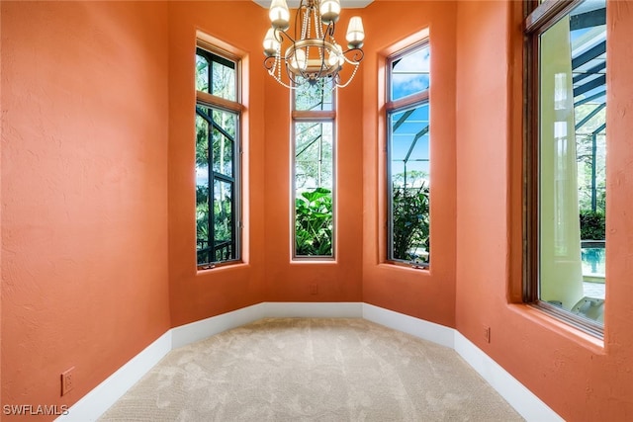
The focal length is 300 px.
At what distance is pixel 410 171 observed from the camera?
333cm

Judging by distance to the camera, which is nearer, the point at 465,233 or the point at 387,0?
the point at 465,233

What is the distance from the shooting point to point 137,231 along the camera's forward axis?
236 centimetres

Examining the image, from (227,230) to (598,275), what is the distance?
10.3 feet

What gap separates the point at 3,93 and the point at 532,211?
3087 millimetres

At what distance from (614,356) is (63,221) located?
2.87 meters

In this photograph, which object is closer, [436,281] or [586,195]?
[586,195]

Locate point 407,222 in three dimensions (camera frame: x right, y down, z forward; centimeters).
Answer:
(103, 13, 337)

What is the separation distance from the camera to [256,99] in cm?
349

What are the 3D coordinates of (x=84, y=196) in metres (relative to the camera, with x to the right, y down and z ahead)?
(-1.43, -0.09, 1.85)

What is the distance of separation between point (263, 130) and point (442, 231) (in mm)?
2266

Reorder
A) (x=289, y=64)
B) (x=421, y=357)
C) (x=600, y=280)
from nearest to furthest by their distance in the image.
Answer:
(x=600, y=280) → (x=289, y=64) → (x=421, y=357)

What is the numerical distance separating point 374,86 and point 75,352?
351 centimetres

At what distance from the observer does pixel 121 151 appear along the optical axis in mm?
2184

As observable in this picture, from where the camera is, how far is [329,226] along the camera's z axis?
379cm

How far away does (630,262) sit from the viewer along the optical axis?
51.6 inches

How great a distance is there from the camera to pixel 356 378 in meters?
2.31

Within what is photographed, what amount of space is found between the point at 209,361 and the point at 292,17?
146 inches

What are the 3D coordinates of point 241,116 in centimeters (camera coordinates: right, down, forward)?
(-87, -111, 350)

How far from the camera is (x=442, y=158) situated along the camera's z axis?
9.37 ft

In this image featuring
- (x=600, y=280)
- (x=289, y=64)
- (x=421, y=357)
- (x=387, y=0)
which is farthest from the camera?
(x=387, y=0)

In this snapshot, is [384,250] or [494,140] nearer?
[494,140]

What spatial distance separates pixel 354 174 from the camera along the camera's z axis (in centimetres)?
357
